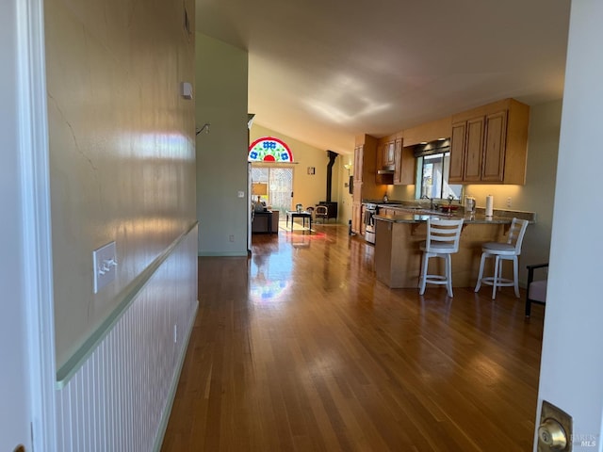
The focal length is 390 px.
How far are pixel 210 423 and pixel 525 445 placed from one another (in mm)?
1660

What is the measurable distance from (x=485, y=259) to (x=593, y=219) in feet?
17.0

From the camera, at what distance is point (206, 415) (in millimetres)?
2213

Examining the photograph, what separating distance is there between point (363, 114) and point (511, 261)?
393 centimetres

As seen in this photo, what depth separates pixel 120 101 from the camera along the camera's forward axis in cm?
130

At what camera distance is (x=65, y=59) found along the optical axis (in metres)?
0.86

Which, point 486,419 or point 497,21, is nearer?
point 486,419

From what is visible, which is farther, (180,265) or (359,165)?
(359,165)

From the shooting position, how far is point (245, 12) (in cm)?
495

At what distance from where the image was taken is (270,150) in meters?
13.7

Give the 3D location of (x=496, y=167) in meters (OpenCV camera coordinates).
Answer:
(2.60, -0.79, 5.18)

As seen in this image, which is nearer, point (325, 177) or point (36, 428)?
point (36, 428)

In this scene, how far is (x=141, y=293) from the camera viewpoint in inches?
62.2

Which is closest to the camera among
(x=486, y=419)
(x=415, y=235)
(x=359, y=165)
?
(x=486, y=419)

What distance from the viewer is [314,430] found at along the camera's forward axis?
210 centimetres

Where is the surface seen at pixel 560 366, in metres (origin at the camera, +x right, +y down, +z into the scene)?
(0.39, 0.21, 0.58)

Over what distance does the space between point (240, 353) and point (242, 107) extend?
5149 millimetres

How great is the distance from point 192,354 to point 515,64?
4.16 meters

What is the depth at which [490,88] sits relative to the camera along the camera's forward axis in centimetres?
477

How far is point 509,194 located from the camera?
5379mm

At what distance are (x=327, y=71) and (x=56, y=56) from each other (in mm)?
5492

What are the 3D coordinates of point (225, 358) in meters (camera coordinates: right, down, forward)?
(-0.58, 1.01, 2.94)

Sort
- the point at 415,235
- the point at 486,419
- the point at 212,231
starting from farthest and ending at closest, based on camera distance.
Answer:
the point at 212,231, the point at 415,235, the point at 486,419
